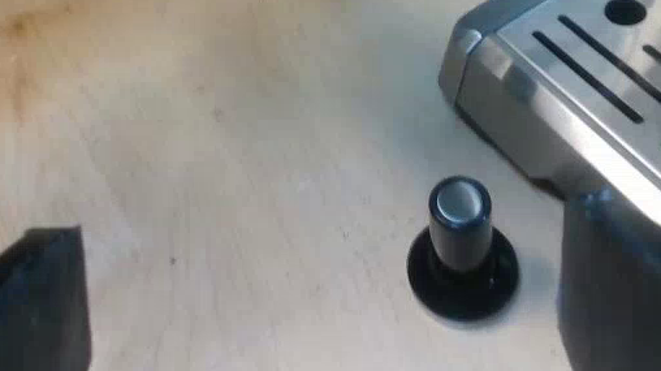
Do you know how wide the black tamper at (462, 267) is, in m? Best guess: 0.047 m.
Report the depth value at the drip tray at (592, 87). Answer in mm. Its depth is about 355 mm.
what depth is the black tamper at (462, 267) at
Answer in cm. 34.0 cm from the camera.
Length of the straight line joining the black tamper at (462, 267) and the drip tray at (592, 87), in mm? Straight line: 99 mm.
